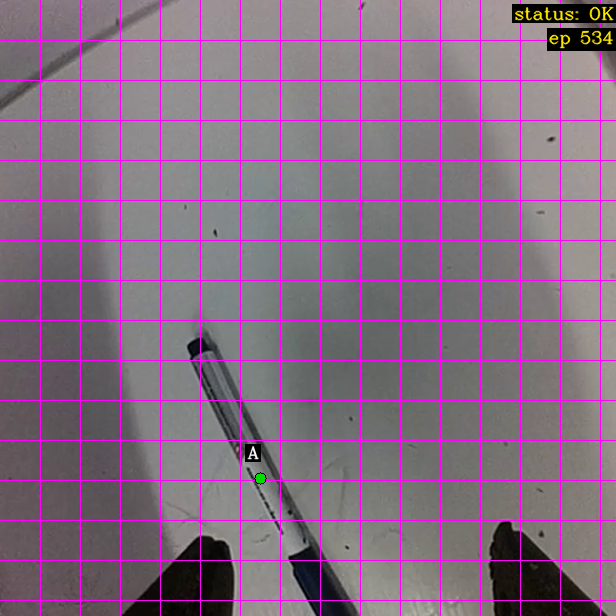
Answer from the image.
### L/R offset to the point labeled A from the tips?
44 mm to the left, more or less.

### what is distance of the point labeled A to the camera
Approximately 201 mm.

